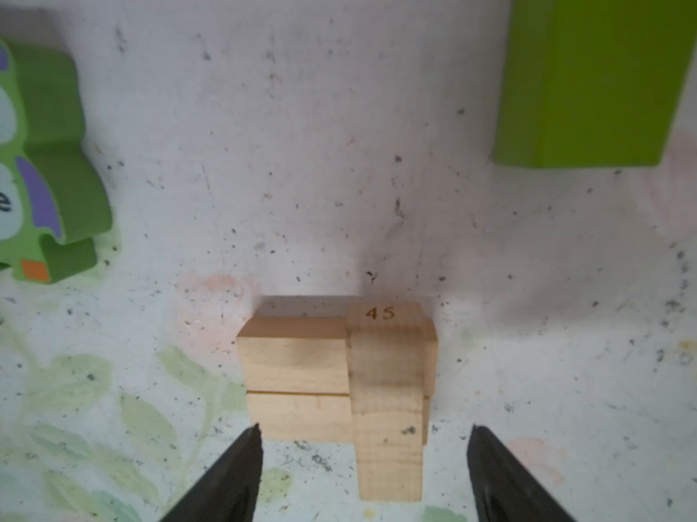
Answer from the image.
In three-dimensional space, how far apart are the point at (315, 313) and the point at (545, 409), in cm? My estimate is 10.9 cm.
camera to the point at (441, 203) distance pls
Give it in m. It's about 0.101 m away.
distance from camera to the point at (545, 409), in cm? The point at (545, 409) sits about 12.2 cm away.
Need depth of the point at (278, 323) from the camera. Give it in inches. The camera is 4.6 in from the point at (278, 323).
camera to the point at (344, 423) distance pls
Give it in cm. Close to 11.9 cm.
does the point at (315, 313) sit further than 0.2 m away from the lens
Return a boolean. False
